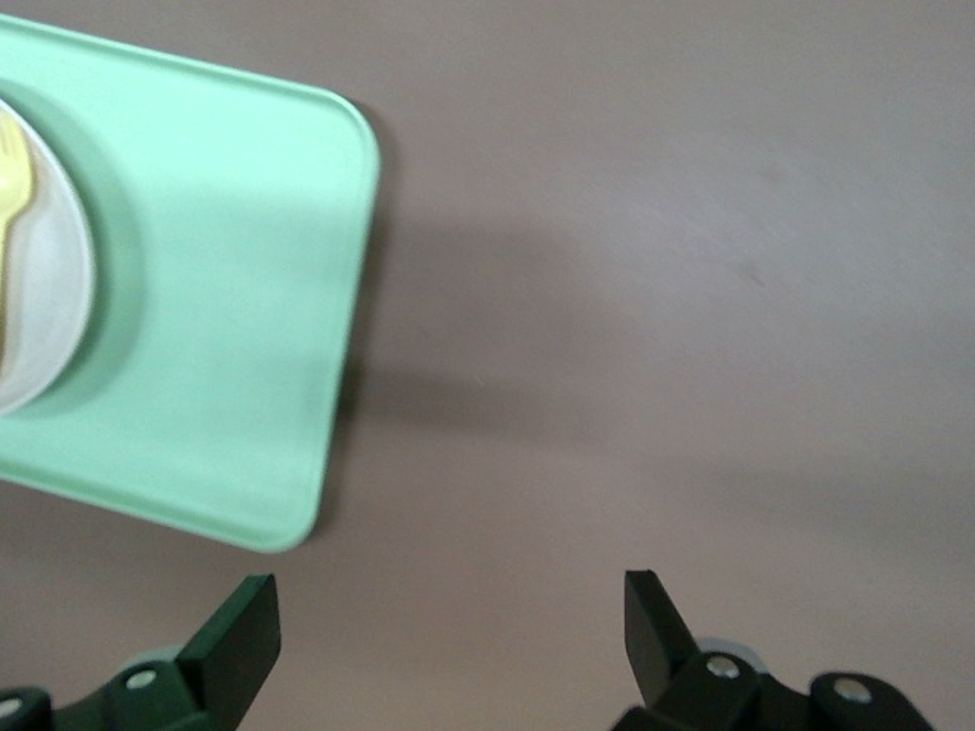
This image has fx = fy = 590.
Q: From the gripper's perspective, how far above or below its aim is the tray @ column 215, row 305? I need it in cm.
A: Up: 7.5 cm.
Q: How far does the tray sit to either side of the jaws? I need it in cm.
A: Left: 14.5 cm.
Q: How much approach distance remains between the fingertips and the tray? I need it in cm.
A: ~18.3 cm.
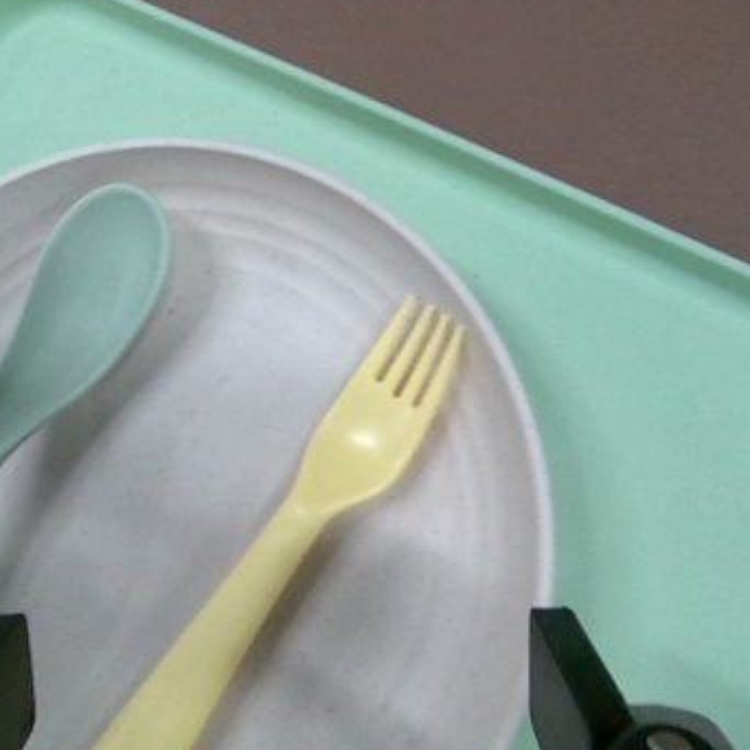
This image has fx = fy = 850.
Q: From the gripper's perspective, how far above or below its aim is the fork? I need it in cm.
A: Up: 1.6 cm.
Q: How far does the plate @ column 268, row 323 sit to either side of the jaws? I need it in cm.
A: Left: 0.8 cm.
Q: How much approach distance remains between the fingertips and the fork? I need it in cm.
A: ~5.4 cm.
